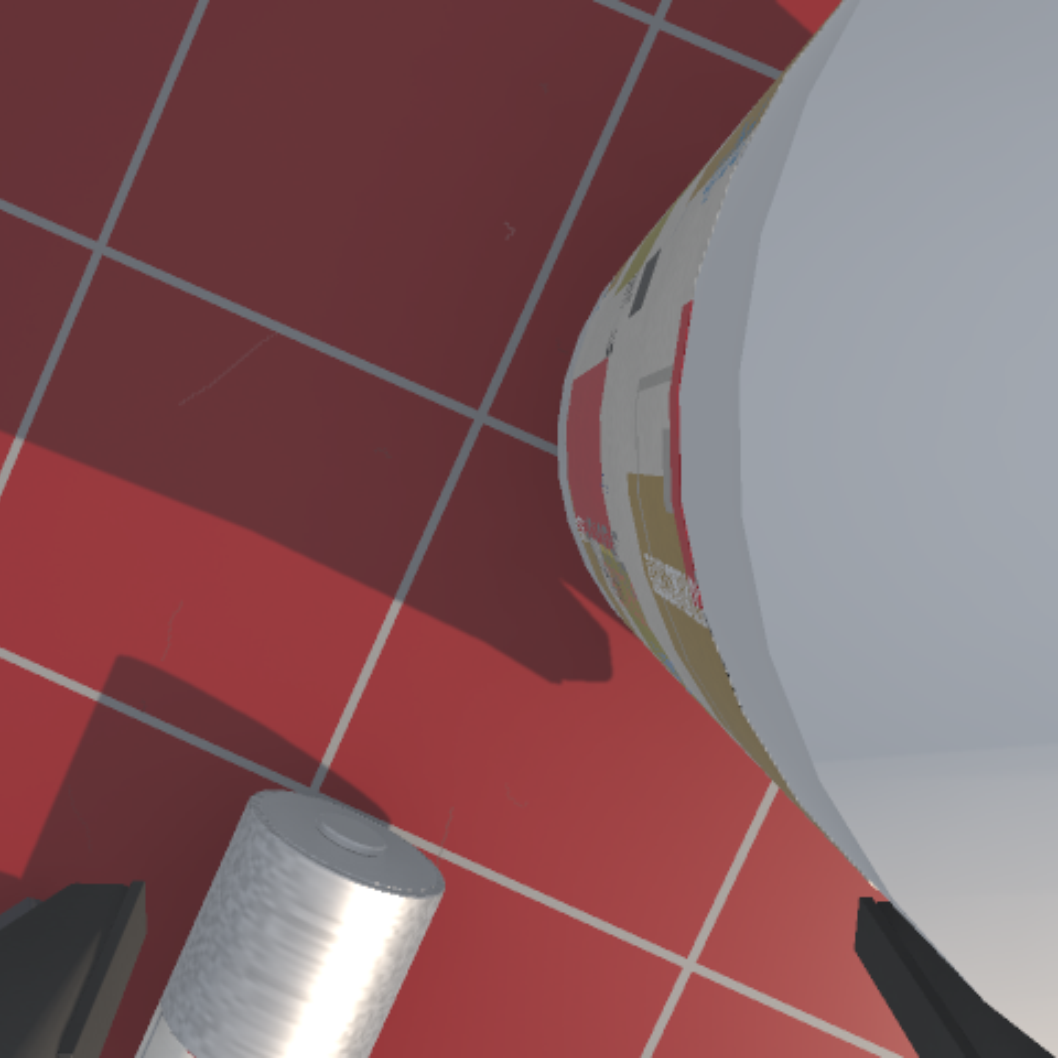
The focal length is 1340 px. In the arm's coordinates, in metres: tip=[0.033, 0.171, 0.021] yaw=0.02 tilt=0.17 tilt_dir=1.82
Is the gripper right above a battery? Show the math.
Battery: at (298, 937)
Going straight down, the gripper lands at: (492, 828)
Error right in the image ≈ -0.022 m
Error up in the image ≈ -0.006 m
Image right, in the arm's axes = (cos(yaw), sin(yaw)) = (cos(0.02), sin(0.02)) = (1.000, 0.020)
Image up, in the arm's axes = (-sin(yaw), cos(yaw)) = (-0.020, 1.000)
Move = error right × image right + error up × image up = -0.022 × (1.000, 0.020) + (-0.006) × (-0.020, 1.000) = (-0.022, -0.006) m
Goal = tip + move = (0.033, 0.171) + (-0.022, -0.006) = (0.011, 0.165) m
Length of the move = √((-0.022)² + (-0.006)²) = 0.023 m
Lined up (within 0.02 m)? 0.023 ≥ 0.02, so no
